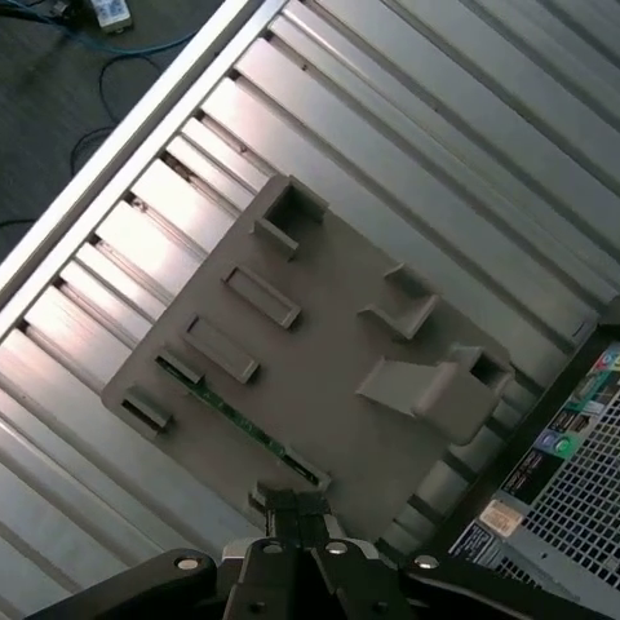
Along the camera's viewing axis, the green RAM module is 34.1cm out.
